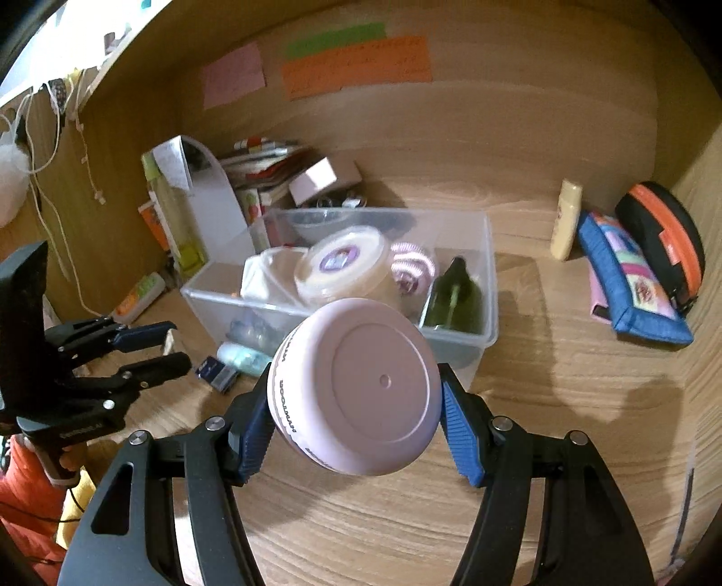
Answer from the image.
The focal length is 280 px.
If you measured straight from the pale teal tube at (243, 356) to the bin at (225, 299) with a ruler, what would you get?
It's about 6.2 centimetres.
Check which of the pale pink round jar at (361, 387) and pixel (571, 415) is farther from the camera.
Pixel (571, 415) is farther.
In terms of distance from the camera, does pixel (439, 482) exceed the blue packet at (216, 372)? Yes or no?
no
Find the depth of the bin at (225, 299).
Roughly 20.1 centimetres.
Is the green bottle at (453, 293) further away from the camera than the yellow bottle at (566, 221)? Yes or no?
no
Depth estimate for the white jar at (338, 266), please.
17.6 centimetres, roughly.
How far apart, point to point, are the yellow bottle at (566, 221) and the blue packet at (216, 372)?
roughly 40.8 centimetres
